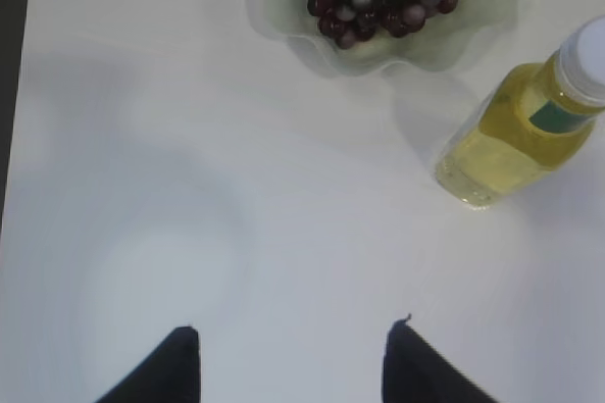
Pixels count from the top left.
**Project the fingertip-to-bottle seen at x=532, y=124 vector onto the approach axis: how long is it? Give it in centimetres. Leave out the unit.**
18.9

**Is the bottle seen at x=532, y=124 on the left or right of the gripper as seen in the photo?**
right

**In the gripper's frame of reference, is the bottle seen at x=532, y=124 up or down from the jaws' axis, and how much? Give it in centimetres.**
up 2.4

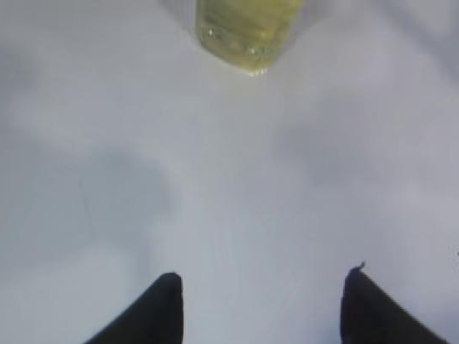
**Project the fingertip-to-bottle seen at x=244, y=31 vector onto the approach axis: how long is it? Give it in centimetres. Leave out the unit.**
17.1

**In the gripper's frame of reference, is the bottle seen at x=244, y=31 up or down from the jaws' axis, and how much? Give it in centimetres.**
up 7.1

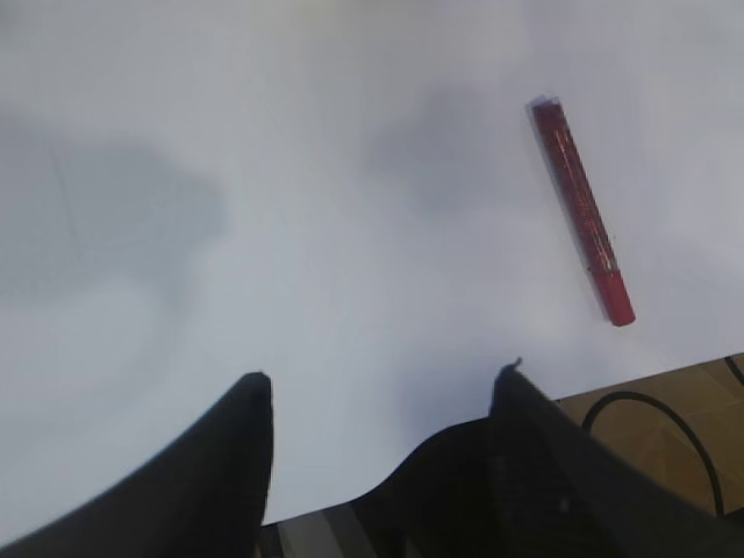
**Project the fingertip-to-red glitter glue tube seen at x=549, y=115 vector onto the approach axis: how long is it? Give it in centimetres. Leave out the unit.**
21.6

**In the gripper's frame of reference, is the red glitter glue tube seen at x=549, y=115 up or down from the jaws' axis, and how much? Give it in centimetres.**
up 3.4

